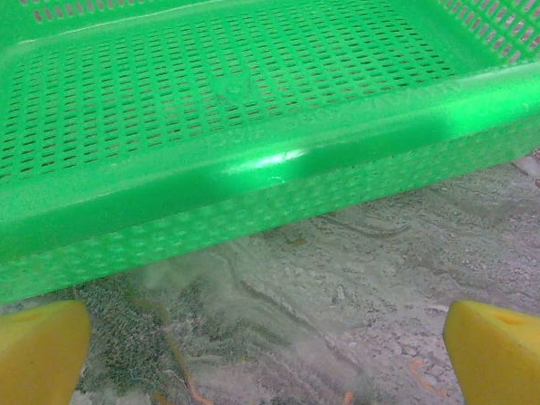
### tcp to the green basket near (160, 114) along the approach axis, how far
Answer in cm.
Close to 13.9cm.

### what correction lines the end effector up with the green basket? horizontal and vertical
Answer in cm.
Shift it 6.2cm left and 2.0cm up.

